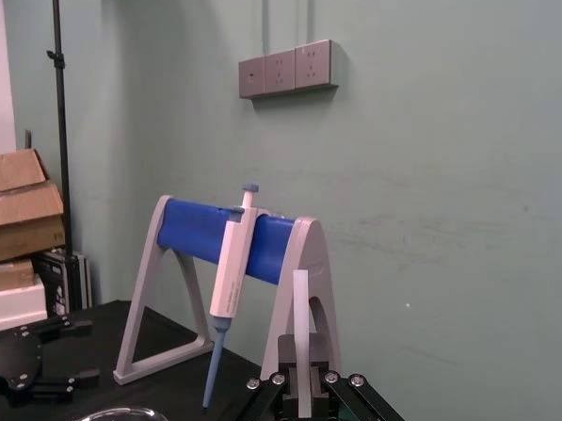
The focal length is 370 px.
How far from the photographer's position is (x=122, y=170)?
136.2 cm

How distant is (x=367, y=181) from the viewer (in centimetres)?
73.8

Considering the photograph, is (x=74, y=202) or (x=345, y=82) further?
(x=74, y=202)

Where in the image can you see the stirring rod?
[301,342]

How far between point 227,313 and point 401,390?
20.38 inches

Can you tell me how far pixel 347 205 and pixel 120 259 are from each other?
103.6 cm

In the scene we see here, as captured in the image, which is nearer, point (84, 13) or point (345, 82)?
point (345, 82)

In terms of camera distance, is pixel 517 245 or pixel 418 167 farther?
pixel 418 167

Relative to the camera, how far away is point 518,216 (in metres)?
0.58

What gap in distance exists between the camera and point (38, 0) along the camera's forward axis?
1.76m

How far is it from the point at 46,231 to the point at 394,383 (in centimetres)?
160.6

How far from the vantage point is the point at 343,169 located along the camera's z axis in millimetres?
772

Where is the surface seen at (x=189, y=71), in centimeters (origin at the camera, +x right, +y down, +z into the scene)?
(-26.3, -40.2, 106.4)

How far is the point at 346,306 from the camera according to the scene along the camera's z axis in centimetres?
79.5

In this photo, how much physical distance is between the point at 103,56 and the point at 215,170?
76.4 centimetres

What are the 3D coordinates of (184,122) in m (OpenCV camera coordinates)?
(-0.289, -0.261, 1.102)

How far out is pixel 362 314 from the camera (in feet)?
2.53

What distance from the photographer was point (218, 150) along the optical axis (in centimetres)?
101.3
